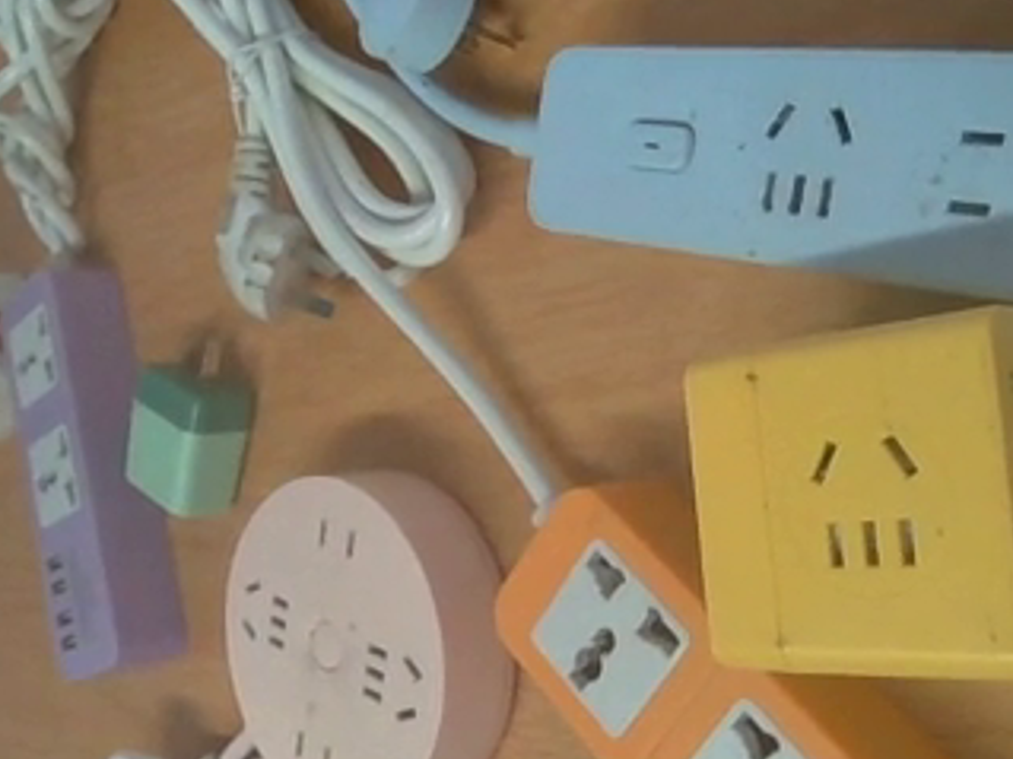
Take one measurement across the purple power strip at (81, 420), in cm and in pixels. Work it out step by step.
Actual size: about 15.4 cm
Opposite edges: (55, 272), (125, 666)
Apparent size = sqrt((125 - 55)^2 + (666 - 272)^2) = 400 px
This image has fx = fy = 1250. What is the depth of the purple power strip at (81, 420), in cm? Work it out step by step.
Distance = focal length * actual size / apparent size = 1250 * 15.4 / 400 = 48.1 cm
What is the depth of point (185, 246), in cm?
46.7
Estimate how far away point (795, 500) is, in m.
0.218
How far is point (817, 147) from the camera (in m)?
0.247
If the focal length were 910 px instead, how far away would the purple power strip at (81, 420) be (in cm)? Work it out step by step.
Distance = focal length * actual size / apparent size = 910 * 15.4 / 400 = 35.0 cm
